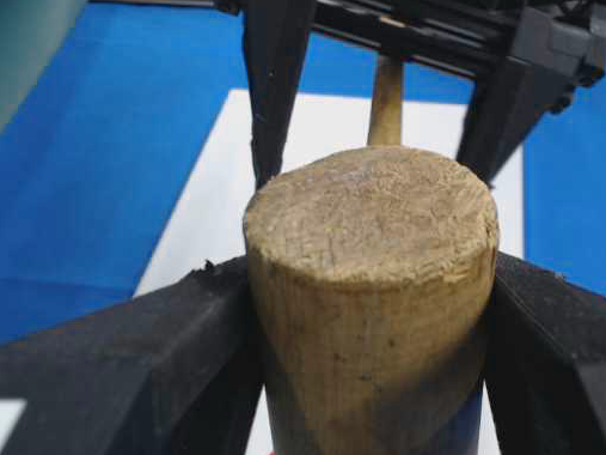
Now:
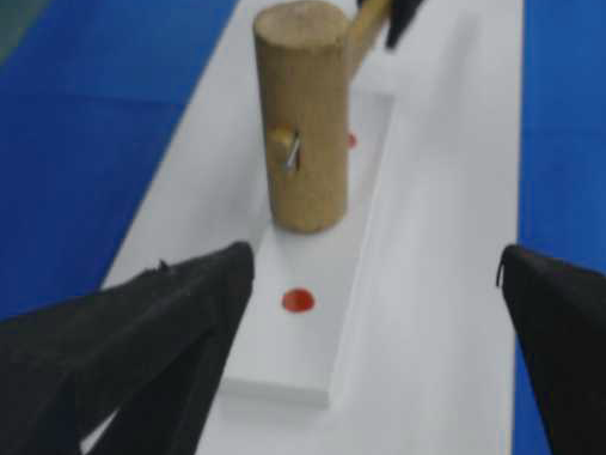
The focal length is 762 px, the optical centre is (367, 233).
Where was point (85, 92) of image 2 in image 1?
[18, 271]
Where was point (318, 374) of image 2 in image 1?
out of view
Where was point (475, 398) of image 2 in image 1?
out of view
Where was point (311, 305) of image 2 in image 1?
out of view
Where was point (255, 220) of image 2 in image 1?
hidden
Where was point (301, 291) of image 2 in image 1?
out of view
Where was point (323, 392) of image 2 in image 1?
out of view
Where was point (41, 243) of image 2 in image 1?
out of view
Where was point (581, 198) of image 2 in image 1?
out of view
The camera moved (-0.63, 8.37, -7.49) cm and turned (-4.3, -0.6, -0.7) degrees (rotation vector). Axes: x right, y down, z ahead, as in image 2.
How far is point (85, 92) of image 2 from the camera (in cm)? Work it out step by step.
Same point in image 1: (18, 271)
Lens distortion: small
Corrected for the turn = (18, 271) rotated by (4.3, 0.6, 0.7) degrees = (28, 210)
Disparity in y = 210 - 92 = 118 px
Pixels from centre = 210 - 233 = -23 px
Depth = (focal length * move down - pixels from centre * move ahead) / disparity = (762 * 8.37 - (-23) * (-7.49)) / 118 = (6377.94 - 172.27) / 118 = 6205.67 / 118 = 52.6 cm
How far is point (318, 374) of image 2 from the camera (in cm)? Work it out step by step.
Same point in image 1: out of view, so can't triangulate
Depth by eye ~ 35.1 cm
